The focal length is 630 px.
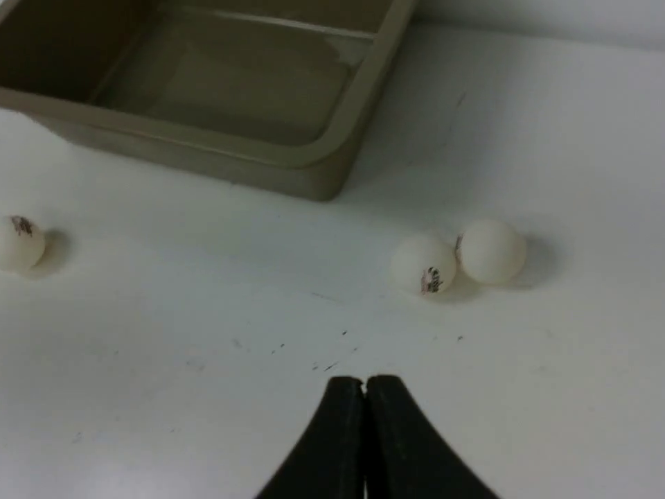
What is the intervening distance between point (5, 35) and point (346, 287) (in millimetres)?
259

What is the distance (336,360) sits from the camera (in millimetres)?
349

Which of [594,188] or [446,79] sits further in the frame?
[446,79]

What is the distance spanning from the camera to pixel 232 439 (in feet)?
1.123

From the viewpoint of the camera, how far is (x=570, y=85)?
1.287ft

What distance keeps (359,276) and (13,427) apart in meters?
0.221

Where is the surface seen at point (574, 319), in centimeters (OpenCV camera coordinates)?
(12.9, 3.7, 33.2)

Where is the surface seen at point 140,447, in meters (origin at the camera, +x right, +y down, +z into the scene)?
(-0.106, 0.110, 0.350)

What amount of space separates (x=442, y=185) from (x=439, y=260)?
2.27 inches

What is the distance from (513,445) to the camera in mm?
313

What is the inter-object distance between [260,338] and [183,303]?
55 mm

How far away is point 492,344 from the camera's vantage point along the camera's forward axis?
13.20 inches

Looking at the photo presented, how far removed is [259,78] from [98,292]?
18.1 centimetres

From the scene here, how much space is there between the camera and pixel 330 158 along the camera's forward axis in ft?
1.010

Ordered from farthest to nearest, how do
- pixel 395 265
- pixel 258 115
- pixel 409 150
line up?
pixel 258 115
pixel 409 150
pixel 395 265

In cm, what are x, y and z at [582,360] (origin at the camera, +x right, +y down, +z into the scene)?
(12.9, 5.7, 32.3)

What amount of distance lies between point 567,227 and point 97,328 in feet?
0.935

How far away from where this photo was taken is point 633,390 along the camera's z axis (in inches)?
12.28

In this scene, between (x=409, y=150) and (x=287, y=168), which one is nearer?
(x=287, y=168)

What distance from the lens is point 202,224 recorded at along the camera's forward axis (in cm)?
40.4

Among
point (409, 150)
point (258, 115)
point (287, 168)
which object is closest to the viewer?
point (287, 168)

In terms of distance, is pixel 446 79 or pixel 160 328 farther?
pixel 446 79

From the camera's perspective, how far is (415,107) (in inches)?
16.09
